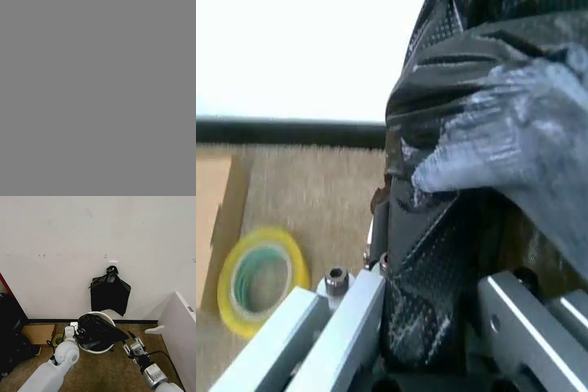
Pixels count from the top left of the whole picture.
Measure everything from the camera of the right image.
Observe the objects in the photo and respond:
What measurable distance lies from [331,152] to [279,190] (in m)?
0.107

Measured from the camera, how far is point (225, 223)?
402 mm

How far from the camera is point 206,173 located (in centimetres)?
40.9

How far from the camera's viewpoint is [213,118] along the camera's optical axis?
1.528 feet

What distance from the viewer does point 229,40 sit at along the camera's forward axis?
365mm

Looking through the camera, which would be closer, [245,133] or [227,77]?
[227,77]

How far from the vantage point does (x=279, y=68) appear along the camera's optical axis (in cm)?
39.6

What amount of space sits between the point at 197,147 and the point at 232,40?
0.199 meters

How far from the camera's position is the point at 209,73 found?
1.316 ft

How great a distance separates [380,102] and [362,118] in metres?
0.045

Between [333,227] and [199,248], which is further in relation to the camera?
[333,227]

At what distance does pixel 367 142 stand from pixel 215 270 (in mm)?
288

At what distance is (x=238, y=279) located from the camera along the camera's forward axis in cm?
37.4

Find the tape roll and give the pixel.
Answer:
(260, 281)

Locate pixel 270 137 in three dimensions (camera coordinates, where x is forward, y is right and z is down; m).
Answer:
(0.492, -0.225, -0.083)

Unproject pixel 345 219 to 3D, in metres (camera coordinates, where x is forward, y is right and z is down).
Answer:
(0.462, -0.081, 0.031)

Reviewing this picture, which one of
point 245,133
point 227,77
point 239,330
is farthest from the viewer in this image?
point 245,133

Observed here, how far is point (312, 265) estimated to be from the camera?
1.402ft
